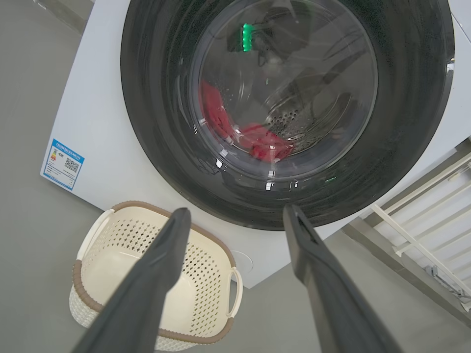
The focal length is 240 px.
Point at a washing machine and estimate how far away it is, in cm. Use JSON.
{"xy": [249, 106], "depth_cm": 44.9}
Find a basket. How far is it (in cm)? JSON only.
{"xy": [197, 315], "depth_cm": 49.2}
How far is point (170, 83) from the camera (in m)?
0.347
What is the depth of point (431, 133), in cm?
33.6
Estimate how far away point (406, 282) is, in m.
1.357
